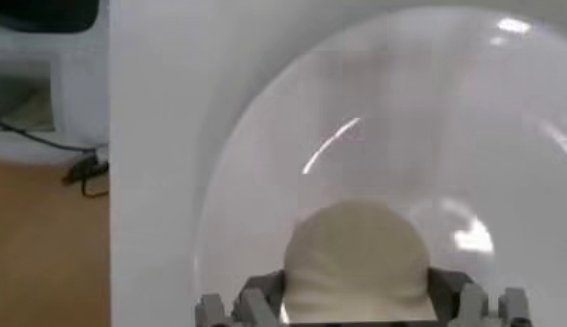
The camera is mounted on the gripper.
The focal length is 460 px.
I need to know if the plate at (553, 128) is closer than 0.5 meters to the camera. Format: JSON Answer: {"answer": true}
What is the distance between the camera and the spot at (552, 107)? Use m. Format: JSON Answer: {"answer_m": 0.278}
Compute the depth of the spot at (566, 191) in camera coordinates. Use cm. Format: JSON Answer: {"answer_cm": 28.4}
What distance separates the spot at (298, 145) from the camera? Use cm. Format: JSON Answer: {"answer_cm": 29.1}
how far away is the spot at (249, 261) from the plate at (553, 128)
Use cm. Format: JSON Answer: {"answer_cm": 21.4}
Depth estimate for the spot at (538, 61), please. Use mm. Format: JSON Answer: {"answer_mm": 272}
